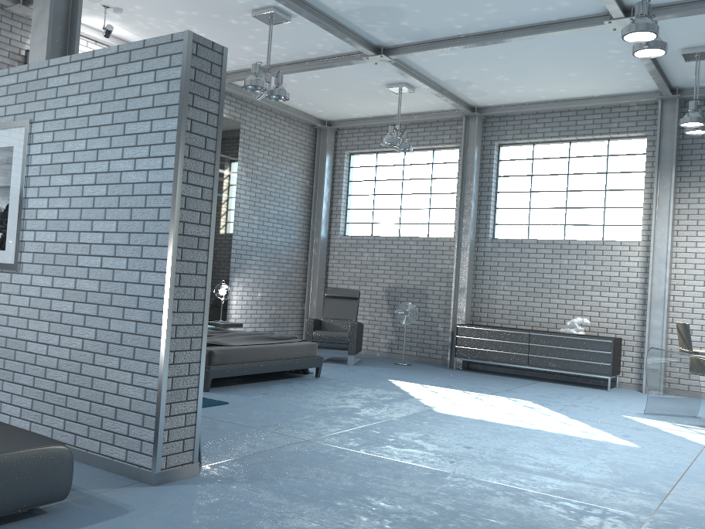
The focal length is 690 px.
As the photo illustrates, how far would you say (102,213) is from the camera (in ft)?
13.5

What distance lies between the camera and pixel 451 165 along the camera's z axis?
11.2 meters

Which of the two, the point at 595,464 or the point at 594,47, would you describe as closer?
the point at 595,464

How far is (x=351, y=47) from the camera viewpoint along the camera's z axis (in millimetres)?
8246

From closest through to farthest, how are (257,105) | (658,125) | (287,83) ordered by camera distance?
(658,125), (287,83), (257,105)

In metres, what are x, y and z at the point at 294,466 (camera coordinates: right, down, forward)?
(-0.36, 1.26, 4.29)

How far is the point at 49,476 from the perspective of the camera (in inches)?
124

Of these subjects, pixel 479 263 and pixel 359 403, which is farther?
pixel 479 263

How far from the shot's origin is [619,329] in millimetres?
9379

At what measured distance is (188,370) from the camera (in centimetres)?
389

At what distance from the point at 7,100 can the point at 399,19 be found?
13.5ft

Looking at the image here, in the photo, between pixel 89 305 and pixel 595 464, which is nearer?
pixel 89 305

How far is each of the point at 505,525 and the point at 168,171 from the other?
2596 millimetres

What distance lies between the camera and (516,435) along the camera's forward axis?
5.68 meters

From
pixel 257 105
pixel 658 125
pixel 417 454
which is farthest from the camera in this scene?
pixel 257 105

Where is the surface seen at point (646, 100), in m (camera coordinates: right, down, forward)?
(3.94, -2.19, 9.16)

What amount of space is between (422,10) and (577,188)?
4228mm

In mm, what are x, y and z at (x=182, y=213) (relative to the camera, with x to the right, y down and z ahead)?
(-945, -285, 3810)

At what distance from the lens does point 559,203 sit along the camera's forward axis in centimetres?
1015

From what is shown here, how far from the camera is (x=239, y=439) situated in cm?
491

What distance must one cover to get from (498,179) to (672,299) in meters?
3.11

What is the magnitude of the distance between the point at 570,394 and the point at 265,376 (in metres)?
3.72

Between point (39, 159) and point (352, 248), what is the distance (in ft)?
25.2
